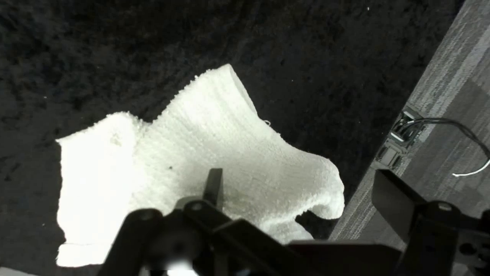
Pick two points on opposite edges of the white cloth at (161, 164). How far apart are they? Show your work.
Actual size ≈ 17.4 cm
Opposite edges: (61, 176), (297, 148)
Apparent size = √((297 − 61)² + (176 − 148)²) = 238 px
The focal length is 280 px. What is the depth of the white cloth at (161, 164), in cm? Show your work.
Depth = focal length × actual size / apparent size = 280 × 17.4 / 238 = 20.5 cm
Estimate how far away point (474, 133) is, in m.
1.354
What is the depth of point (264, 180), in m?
0.188
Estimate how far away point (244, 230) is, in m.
0.092
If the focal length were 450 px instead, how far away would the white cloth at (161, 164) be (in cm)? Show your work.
Depth = focal length × actual size / apparent size = 450 × 17.4 / 238 = 32.9 cm
